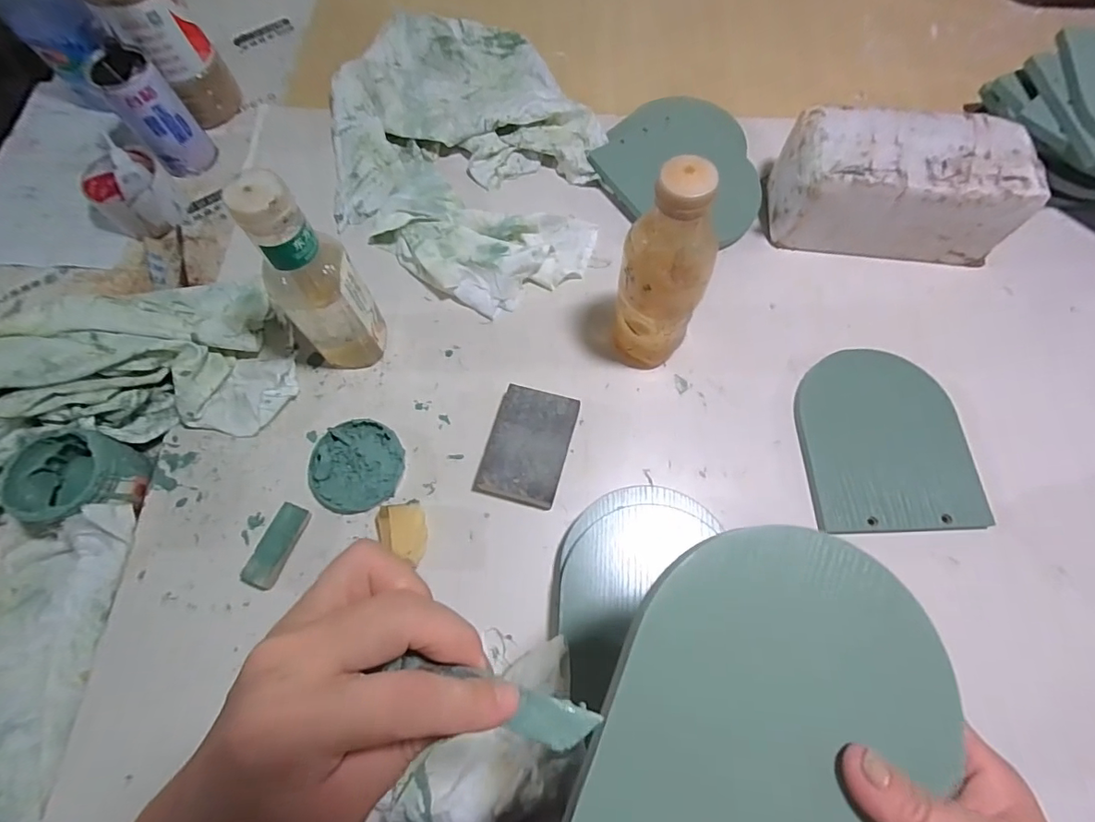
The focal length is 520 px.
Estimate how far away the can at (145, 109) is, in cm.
56.9
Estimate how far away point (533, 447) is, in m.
0.451
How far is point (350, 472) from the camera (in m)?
0.459
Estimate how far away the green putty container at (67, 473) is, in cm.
43.1
